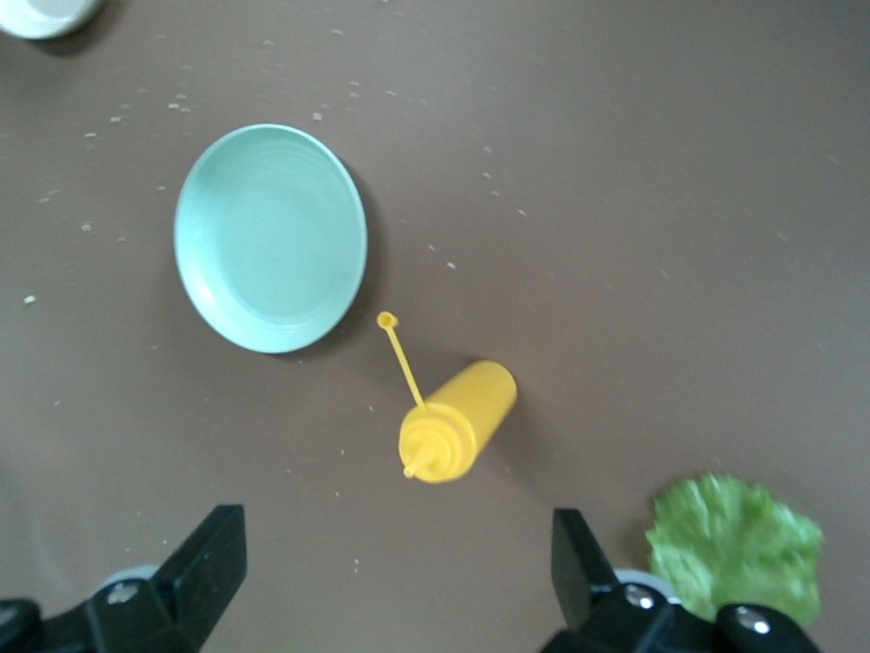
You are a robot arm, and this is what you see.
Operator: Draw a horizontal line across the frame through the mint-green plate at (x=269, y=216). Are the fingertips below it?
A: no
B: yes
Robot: B
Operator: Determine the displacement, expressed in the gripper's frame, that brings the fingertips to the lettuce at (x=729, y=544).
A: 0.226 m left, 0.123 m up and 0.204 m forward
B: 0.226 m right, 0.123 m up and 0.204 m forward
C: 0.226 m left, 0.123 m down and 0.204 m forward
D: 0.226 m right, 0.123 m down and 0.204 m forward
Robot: D
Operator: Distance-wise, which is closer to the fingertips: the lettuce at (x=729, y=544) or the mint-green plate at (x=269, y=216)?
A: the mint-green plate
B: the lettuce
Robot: B
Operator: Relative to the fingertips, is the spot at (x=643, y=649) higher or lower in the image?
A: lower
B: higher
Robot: A
